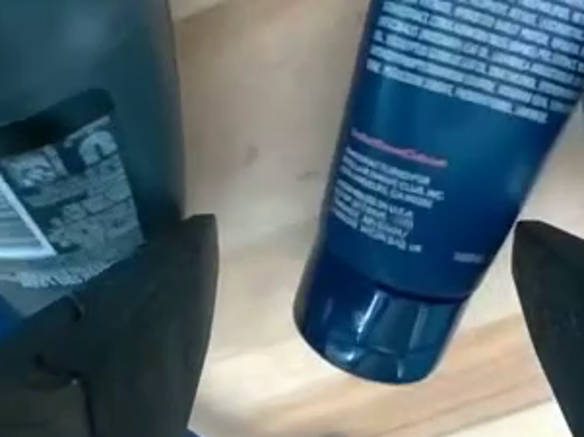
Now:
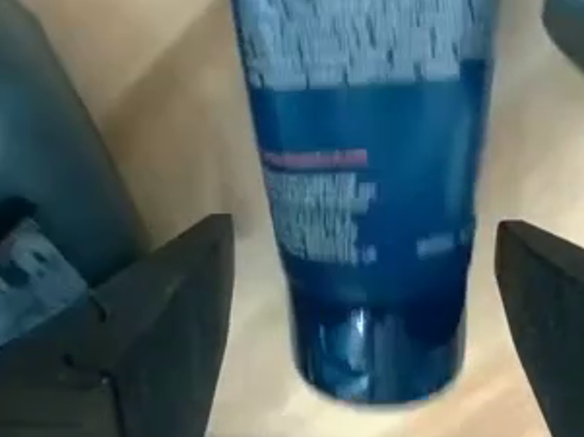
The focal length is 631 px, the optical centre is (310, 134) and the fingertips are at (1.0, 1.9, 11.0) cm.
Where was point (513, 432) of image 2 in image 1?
[388, 427]
